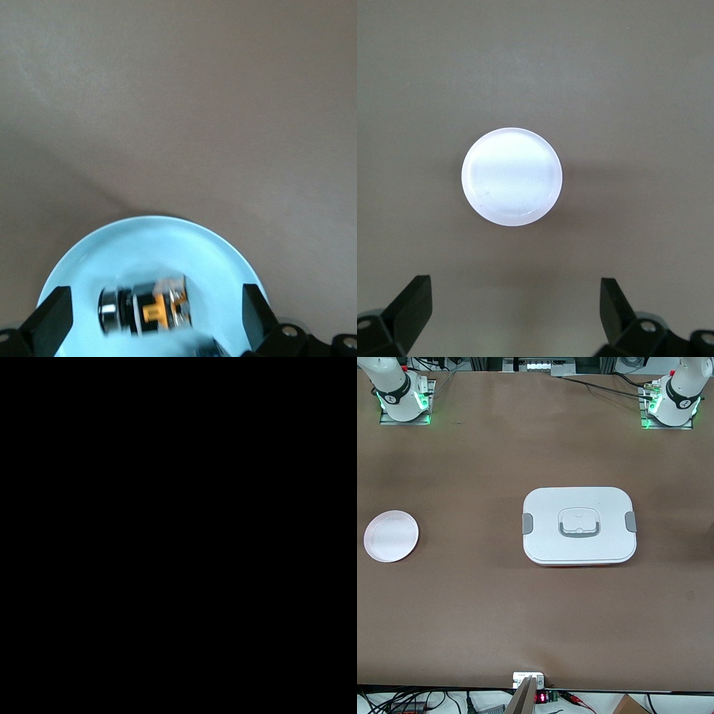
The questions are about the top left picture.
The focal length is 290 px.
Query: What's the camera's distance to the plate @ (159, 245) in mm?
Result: roughly 239 millimetres
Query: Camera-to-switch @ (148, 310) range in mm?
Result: roughly 205 millimetres
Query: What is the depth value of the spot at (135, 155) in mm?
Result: roughly 242 millimetres
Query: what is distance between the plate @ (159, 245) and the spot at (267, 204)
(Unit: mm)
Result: roughly 97 millimetres
